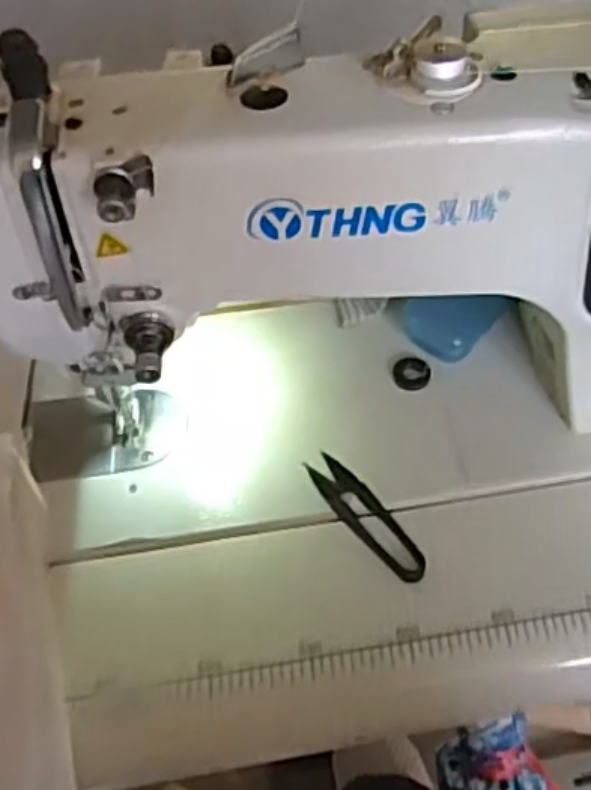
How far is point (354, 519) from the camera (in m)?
0.52
